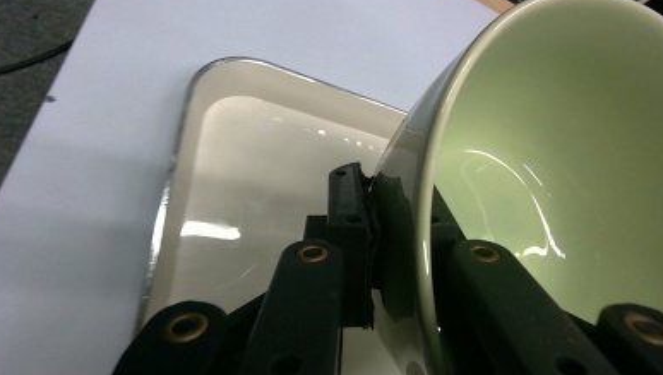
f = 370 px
**Question:** In this image, which is closer: point (47,230) or the white dish @ (235,175)?
**Answer:** point (47,230)

**Question:** What's the z-distance of point (609,36) from the camera?
**Answer:** approximately 100 mm

**Question:** Depth of point (424,79) from the viewer?
**Answer:** approximately 260 mm

